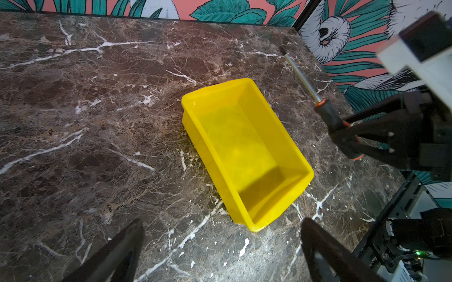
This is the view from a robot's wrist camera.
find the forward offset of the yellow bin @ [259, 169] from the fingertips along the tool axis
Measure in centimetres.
22.2

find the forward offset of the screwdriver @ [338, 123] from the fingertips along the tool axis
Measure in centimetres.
14.6

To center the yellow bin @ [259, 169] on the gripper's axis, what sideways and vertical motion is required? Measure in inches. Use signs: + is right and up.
(3.4, -5.2)

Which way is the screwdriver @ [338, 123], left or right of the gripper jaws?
right

